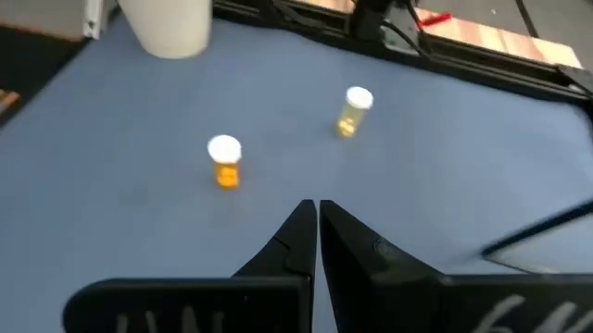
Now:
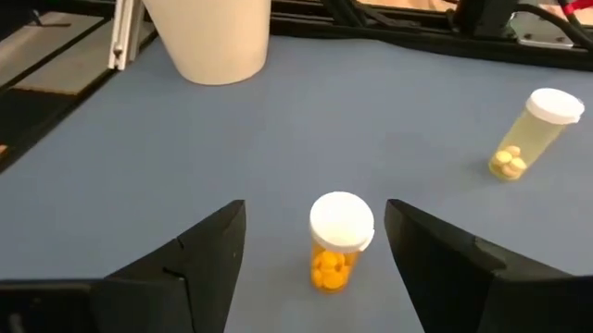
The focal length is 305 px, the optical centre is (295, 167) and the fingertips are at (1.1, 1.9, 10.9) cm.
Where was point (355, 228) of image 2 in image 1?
[232, 154]
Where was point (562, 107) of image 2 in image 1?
[361, 101]
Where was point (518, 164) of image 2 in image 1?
[348, 129]
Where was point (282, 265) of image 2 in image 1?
[202, 176]
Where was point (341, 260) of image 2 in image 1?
[233, 171]
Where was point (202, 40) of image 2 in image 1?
[160, 28]
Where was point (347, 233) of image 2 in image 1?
[227, 156]
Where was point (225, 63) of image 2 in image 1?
[177, 44]
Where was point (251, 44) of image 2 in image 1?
[196, 33]
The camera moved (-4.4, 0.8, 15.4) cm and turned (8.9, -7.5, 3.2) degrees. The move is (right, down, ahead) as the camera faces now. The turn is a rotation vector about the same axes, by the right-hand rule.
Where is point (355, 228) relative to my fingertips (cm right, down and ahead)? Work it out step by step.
Match in image 1: (232, 154)
Lens distortion: small
Without the rotation = (232, 154) rotated by (-8.9, 7.5, -3.2) degrees = (273, 204)
Parallax in x = 273 − 355 = -82 px
Pixels from centre = 273 − 295 = -22 px
Depth = (focal length × move right − pixels from centre × move ahead) / parallax = (305 × (-4.4) − (-22) × 15.4) / (-82) = (-1342 − (-338.8)) / (-82) = -1003.2 / (-82) = 12.2 cm
Right of the camera = (x − centre x) × depth / focal length = (355 − 295) × 12.2 / 305 = 2.4 cm
Down from the camera = (y − centre y) × depth / focal length = (228 − 167) × 12.2 / 305 = 2.4 cm
From the fingertips = (right, down, depth) − fingertips = (2.4, 2.4, 12.2) − (1.1, 1.9, 10.9) = (1.3, 0.5, 1.3) cm
Between the fingers? maybe
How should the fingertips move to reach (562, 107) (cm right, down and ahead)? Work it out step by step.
Match in image 1: (361, 101)
Lens distortion: small
Without the rotation = (361, 101) rotated by (-8.9, 7.5, -3.2) degrees = (400, 143)
Parallax in x = 400 − 562 = -162 px
Pixels from centre = 400 − 295 = 105 px
Depth = (focal length × move right − pixels from centre × move ahead) / parallax = (305 × (-4.4) − 105 × 15.4) / (-162) = (-1342 − 1617) / (-162) = -2959 / (-162) = 18.3 cm
Right of the camera ≈ 16.3 cm
Down from the camera ≈ -3.6 cm
From the fingertips = (right, down, depth) − fingertips = (16.3, -3.6, 18.3) − (1.1, 1.9, 10.9) = (15.2, -5.5, 7.4) cm
Between the fingers? no
